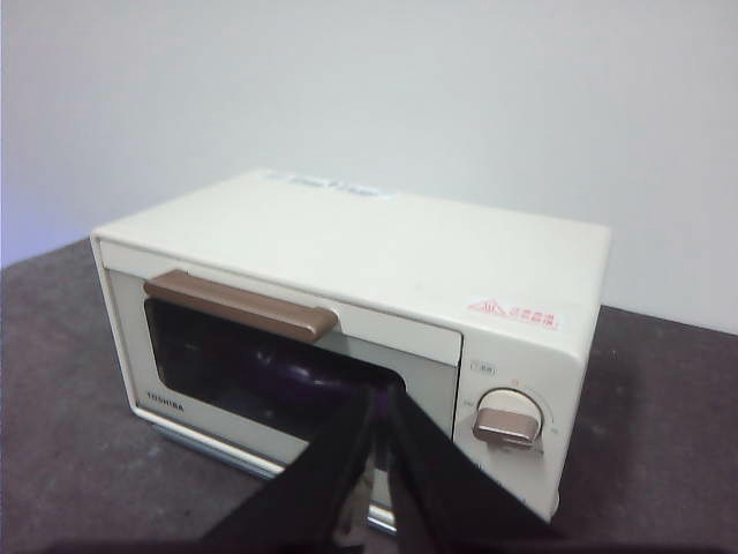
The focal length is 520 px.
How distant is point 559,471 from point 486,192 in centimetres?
49.4

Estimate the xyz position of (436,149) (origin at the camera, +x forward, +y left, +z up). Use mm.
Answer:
(736, -83, 178)

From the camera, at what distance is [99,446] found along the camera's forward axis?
0.472 m

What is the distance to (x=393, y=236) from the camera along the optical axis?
40.1 cm

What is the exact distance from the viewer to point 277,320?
0.312 meters

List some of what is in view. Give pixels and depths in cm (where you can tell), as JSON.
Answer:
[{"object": "oven", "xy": [345, 300], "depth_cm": 31.7}, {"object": "glass", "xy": [287, 376]}]

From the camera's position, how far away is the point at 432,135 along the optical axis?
2.397ft

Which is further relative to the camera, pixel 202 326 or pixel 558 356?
pixel 202 326

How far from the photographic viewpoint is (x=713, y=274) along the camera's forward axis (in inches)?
26.12

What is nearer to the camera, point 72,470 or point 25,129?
point 72,470

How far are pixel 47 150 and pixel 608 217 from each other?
3.414ft

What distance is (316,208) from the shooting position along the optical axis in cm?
45.2

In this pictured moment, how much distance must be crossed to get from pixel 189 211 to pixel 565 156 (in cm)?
47.6

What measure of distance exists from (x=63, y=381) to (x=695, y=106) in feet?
2.496

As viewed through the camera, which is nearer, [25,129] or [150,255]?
[150,255]

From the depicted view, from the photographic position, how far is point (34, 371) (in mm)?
567

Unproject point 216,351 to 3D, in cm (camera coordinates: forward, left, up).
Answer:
(39.6, 12.3, -5.8)

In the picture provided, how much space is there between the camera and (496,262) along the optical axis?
0.361 metres
